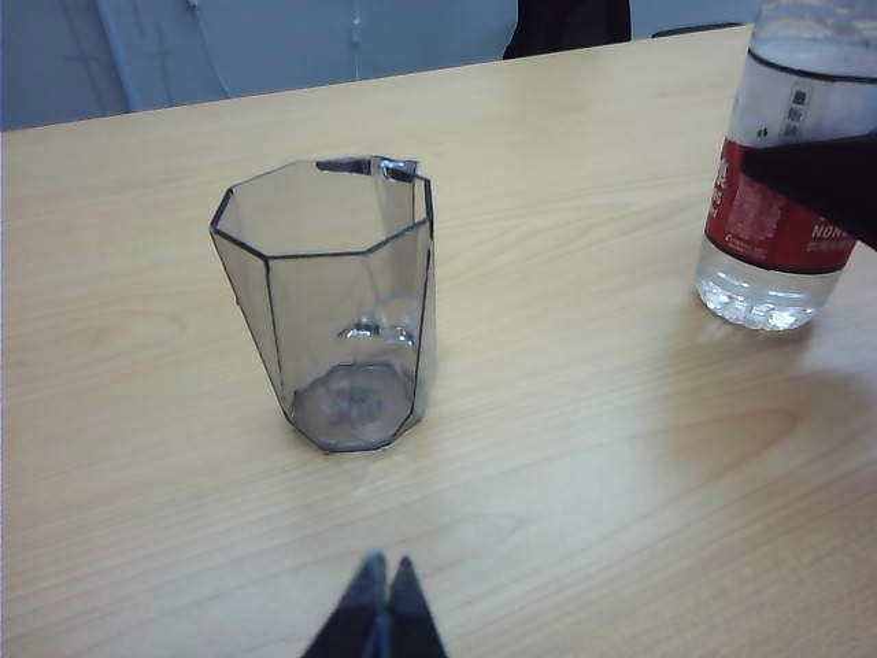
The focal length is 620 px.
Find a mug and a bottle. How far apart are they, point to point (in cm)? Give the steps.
Mug: at (330, 315), depth ≈ 21.4 cm
Bottle: at (768, 266), depth ≈ 29.9 cm
Offset across the image ≈ 19.5 cm
Depth offset = 29.9 − 21.4 = 8.5 cm
Straight-line distance = √(offset across the image² + depth offset²) = √(19.5² + 8.5²) = 21.3 cm
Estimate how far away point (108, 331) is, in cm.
33.4
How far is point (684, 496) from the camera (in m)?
0.24
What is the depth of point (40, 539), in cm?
23.4
